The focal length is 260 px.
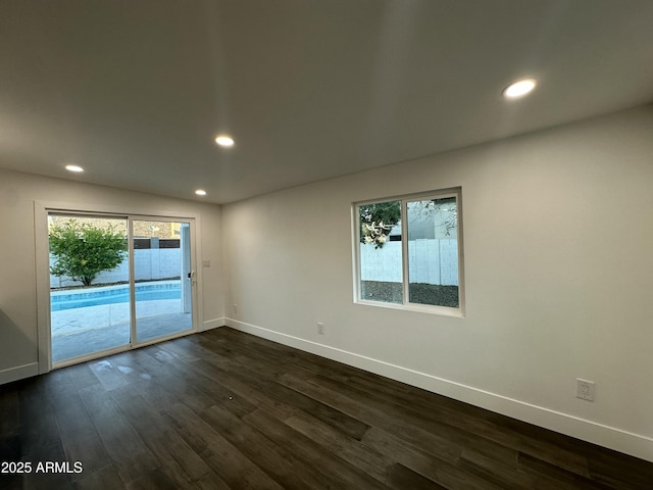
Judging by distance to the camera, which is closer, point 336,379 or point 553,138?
point 553,138

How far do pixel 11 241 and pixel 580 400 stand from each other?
5763 mm

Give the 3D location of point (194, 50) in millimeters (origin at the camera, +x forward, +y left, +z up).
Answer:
(1213, 619, 911)

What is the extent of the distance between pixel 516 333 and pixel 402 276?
1.11 meters

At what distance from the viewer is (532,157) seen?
2.11 meters

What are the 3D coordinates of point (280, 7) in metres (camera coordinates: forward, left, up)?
(1.00, 0.18, 0.92)

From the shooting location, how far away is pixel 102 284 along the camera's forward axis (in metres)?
3.72

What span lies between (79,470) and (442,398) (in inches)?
113

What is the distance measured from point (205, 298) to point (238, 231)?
4.50ft

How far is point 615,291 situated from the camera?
1.83 metres

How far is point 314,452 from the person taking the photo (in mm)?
1854

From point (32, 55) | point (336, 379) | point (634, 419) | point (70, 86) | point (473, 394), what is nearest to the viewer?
point (32, 55)

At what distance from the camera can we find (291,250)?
3.84 m

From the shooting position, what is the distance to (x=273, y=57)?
49.8 inches

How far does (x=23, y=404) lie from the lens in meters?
2.49

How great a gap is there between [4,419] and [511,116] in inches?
191

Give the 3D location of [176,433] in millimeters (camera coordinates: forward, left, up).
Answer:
(2068, 1203, -1505)

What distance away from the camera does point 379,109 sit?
5.74ft

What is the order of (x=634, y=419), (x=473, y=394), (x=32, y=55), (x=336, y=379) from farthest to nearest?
(x=336, y=379) → (x=473, y=394) → (x=634, y=419) → (x=32, y=55)

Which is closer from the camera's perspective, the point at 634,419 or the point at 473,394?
the point at 634,419

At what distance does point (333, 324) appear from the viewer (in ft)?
11.1

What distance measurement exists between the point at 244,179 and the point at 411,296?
2494 mm

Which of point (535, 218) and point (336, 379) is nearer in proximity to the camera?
point (535, 218)
